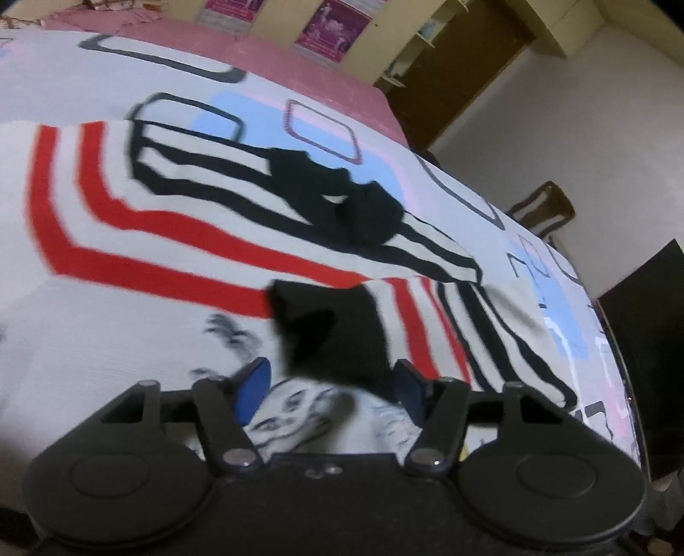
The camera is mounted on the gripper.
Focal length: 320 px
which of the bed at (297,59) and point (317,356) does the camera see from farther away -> The bed at (297,59).
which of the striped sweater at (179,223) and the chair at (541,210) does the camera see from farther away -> The chair.
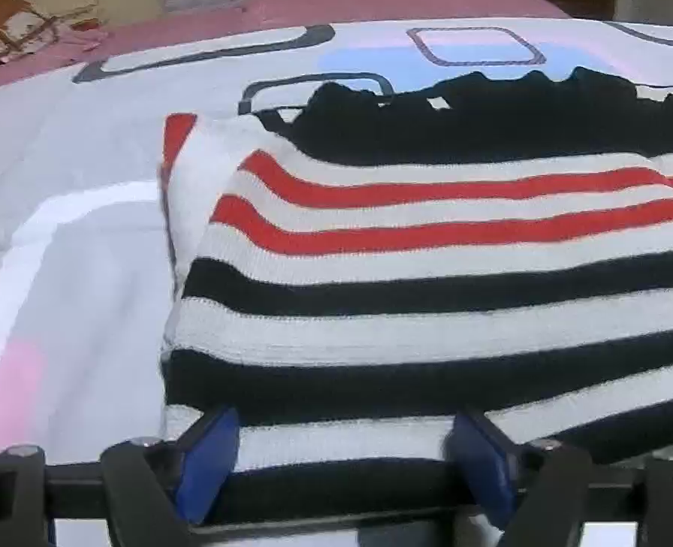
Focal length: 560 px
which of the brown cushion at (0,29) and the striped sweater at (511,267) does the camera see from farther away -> The brown cushion.
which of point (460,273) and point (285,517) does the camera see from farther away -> Point (460,273).
